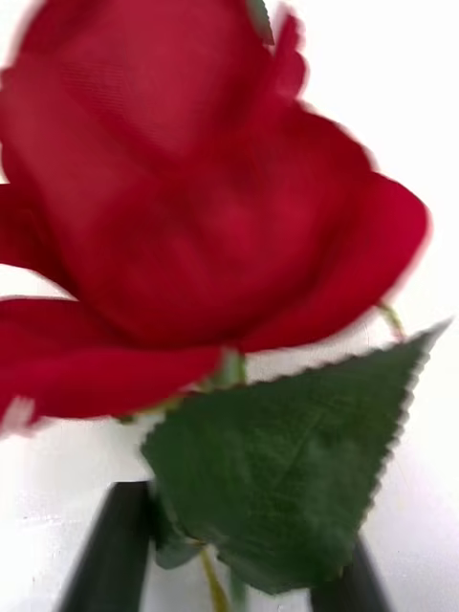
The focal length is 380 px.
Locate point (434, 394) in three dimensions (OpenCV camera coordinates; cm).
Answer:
(7.3, 3.1, 13.2)

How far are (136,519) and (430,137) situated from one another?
0.173 meters

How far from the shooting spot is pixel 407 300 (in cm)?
13.7

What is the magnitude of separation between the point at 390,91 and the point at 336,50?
2.7 centimetres

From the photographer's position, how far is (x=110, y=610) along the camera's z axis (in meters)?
0.087

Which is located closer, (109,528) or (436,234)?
(109,528)

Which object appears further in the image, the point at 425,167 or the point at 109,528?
the point at 425,167

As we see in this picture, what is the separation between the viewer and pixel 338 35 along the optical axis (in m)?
0.148

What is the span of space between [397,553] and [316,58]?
7.12 inches

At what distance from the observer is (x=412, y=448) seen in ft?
0.419

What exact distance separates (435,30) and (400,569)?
20.8 cm

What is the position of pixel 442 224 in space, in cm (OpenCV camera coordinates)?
(8.2, -3.1, 14.2)

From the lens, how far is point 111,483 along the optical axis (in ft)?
0.368

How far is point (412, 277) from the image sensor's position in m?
0.138

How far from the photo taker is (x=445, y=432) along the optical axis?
0.428 feet

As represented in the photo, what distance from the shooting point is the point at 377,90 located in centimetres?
14.7

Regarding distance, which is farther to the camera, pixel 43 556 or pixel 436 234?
pixel 436 234

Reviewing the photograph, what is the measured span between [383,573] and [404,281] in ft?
0.323

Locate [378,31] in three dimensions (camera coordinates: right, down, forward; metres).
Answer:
(0.062, -0.113, 0.151)

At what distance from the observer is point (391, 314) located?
138 mm
